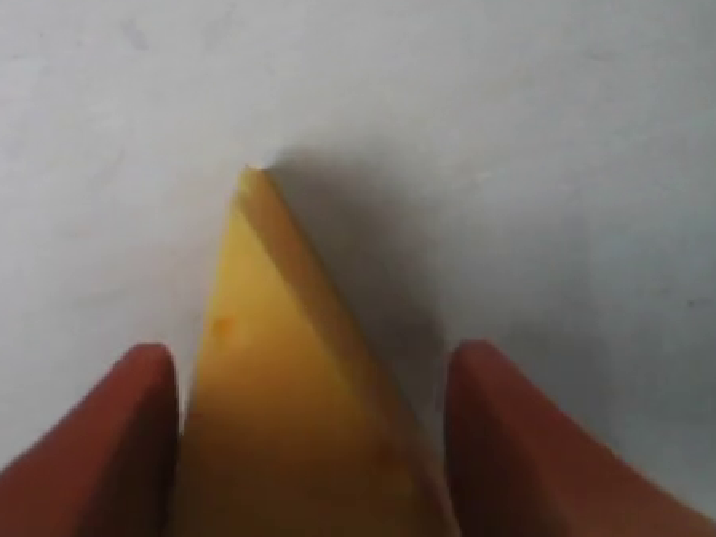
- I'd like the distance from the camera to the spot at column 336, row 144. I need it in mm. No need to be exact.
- 128 mm.
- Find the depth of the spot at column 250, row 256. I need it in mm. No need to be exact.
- 100 mm.
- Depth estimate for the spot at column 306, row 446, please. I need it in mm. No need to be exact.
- 103 mm.
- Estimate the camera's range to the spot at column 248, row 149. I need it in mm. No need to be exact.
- 128 mm.
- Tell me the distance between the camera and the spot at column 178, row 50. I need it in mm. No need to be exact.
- 122 mm.
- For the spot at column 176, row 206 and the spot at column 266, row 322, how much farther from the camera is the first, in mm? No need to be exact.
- 29 mm.
